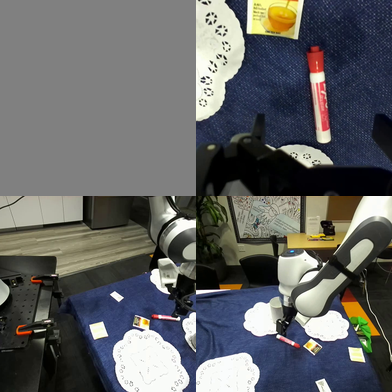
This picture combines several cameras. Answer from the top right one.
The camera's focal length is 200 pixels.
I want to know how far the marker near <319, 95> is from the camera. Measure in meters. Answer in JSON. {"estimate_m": 0.232}
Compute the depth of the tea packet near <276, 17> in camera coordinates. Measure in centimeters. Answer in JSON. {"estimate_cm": 20.8}
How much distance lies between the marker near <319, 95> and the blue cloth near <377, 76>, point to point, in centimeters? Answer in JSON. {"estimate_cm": 7.2}
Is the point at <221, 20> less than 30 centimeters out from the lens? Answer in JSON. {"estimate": true}
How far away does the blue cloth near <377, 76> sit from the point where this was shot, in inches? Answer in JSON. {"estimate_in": 9.4}
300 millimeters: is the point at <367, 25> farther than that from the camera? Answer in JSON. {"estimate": false}
